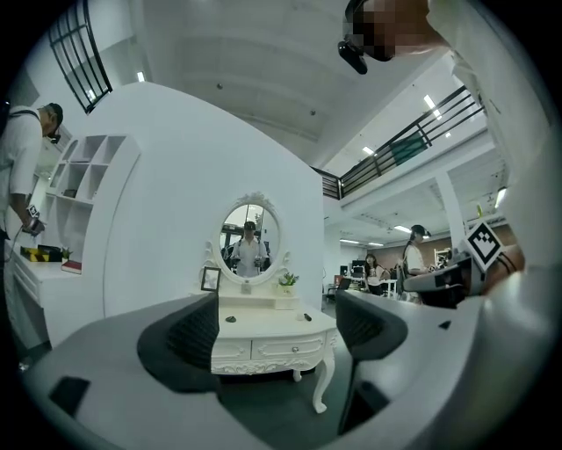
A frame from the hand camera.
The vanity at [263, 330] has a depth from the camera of 53.6 centimeters.
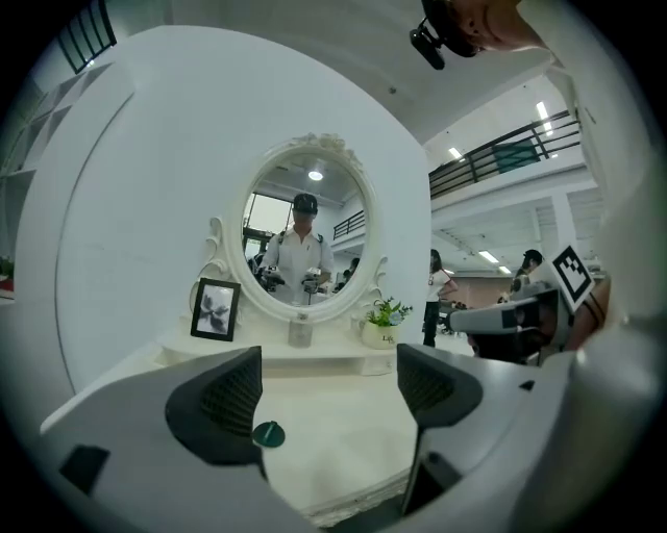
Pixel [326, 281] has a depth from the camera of 56.9 centimeters.
